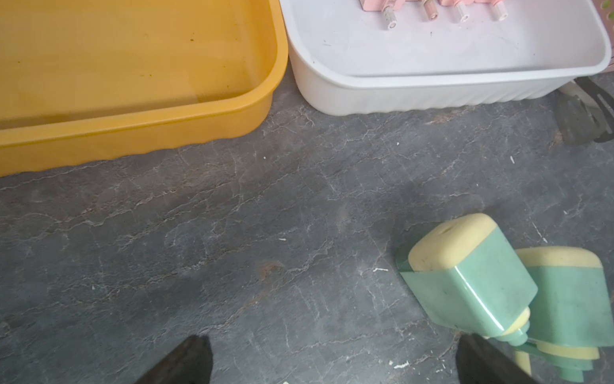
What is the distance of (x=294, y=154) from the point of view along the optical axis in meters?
0.254

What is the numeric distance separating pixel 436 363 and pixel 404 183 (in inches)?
6.03

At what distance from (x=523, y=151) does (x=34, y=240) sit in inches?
18.35

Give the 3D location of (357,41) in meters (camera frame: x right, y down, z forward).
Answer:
(0.058, -0.159, 0.297)

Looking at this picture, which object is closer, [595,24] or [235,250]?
[235,250]

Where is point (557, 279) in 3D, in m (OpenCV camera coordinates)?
(0.177, 0.058, 0.170)

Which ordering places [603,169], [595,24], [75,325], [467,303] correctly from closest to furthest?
[467,303] < [75,325] < [595,24] < [603,169]

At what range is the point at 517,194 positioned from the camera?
277 millimetres

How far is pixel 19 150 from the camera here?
17.2 centimetres

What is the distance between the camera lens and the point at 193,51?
26.3 centimetres

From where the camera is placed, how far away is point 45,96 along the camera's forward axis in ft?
0.768

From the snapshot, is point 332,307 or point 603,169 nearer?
point 332,307

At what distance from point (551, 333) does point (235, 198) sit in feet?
0.833

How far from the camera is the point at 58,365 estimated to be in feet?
0.626

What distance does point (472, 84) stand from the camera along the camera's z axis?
0.216 metres

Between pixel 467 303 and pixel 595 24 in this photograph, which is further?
pixel 595 24

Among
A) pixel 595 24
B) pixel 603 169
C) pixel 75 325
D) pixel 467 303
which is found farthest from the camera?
pixel 603 169

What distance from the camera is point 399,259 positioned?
236 millimetres

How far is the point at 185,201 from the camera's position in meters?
0.230

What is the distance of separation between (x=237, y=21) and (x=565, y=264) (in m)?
0.346

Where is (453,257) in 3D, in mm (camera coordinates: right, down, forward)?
(97, 40, 165)

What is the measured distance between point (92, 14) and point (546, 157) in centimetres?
49.6

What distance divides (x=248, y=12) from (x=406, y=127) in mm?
196
